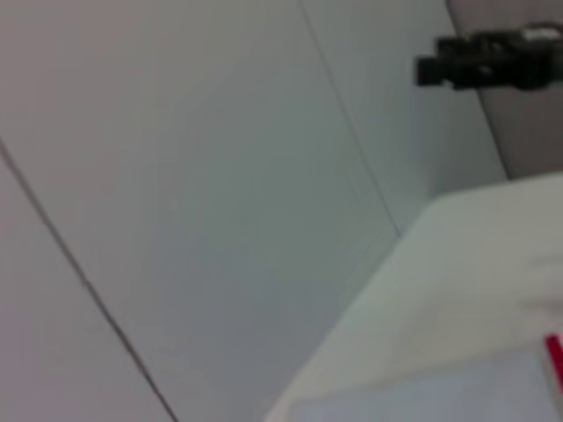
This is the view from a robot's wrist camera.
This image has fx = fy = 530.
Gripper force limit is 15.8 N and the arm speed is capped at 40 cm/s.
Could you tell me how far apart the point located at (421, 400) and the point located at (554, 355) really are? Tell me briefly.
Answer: Around 0.098 metres.
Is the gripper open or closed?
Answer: It can't be told, as no gripper fingers are clearly visible.
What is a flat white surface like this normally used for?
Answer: Resting things on
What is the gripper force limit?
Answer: 15.8 N
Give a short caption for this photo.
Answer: A blurry, tilted view of pale panels beside a white surface, with a dark object at the upper right.
